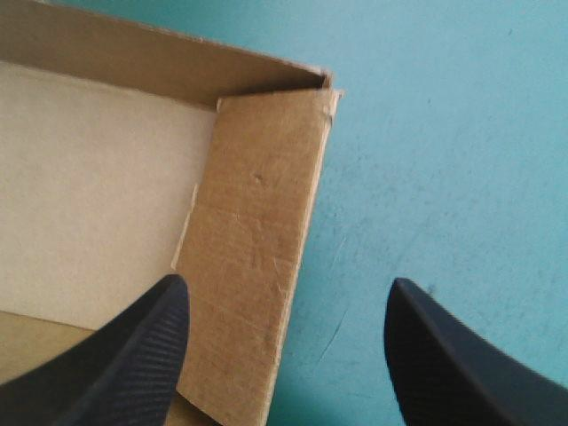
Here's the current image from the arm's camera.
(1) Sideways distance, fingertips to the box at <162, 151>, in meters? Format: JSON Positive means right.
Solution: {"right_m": -0.089}
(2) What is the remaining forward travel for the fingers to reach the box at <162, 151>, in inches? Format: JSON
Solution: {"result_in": 8.0}
